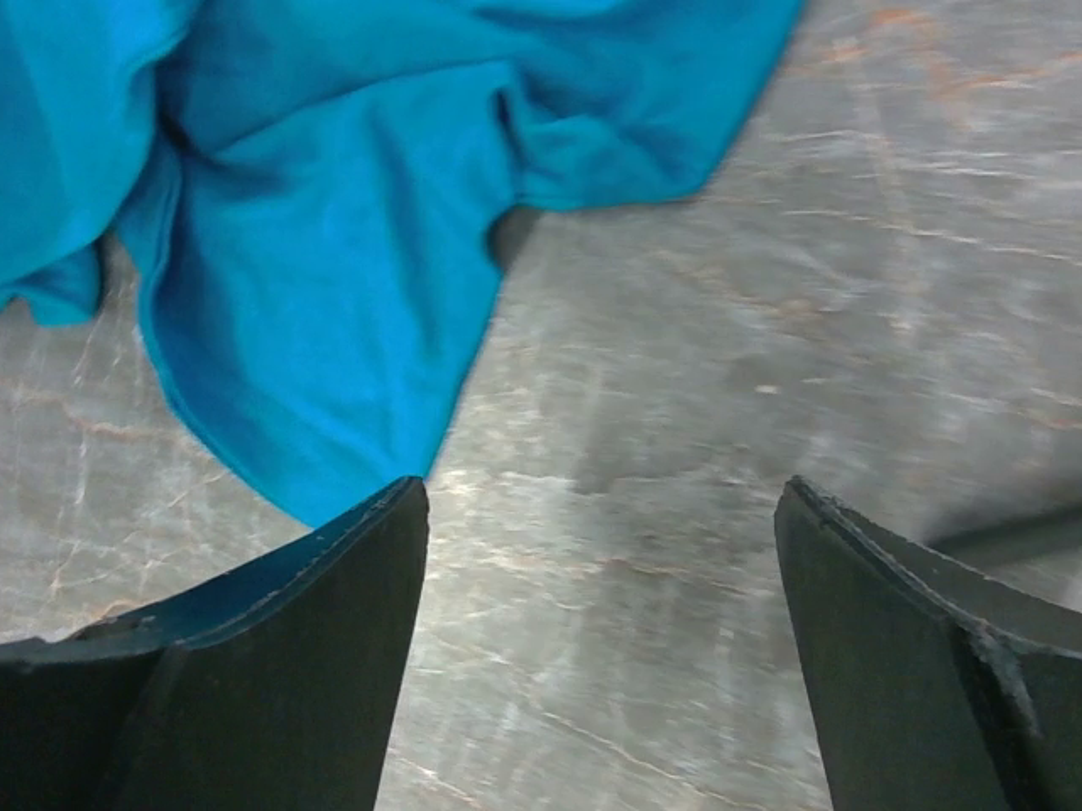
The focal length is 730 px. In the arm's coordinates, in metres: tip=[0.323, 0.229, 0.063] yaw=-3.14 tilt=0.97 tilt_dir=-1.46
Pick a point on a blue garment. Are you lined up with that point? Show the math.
Blue garment: pixel (300, 142)
Where the gripper would land if lowered vertically: (632, 482)
Gap right in the picture ~ -0.090 m
Gap up in the picture ~ 0.094 m
Picture right, in the arm's axes = (cos(yaw), sin(yaw)) = (cos(-3.14), sin(-3.14)) = (-1.000, -0.002)
Picture up, in the arm's axes = (-sin(yaw), cos(yaw)) = (0.002, -1.000)
Move = gap right * picture right + gap up * picture up = -0.090 * (-1.000, -0.002) + 0.094 * (0.002, -1.000) = (0.090, -0.094) m
Target = tip + move = (0.323, 0.229) + (0.090, -0.094) = (0.413, 0.135) m
Length of the move = sqrt(0.090**2 + (-0.094)**2) = 0.130 m
Lined up (within 0.02 m)? 0.130 >= 0.02, so no
